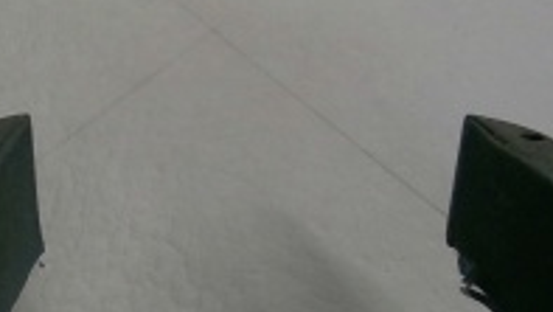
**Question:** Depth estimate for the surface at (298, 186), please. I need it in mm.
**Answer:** 143

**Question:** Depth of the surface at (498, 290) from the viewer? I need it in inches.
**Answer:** 3.6

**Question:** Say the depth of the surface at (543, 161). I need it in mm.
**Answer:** 85

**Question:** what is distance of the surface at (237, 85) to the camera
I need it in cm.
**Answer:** 15.3

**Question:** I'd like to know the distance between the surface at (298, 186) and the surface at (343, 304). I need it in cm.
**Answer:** 2.8

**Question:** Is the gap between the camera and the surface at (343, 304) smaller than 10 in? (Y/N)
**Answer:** Y

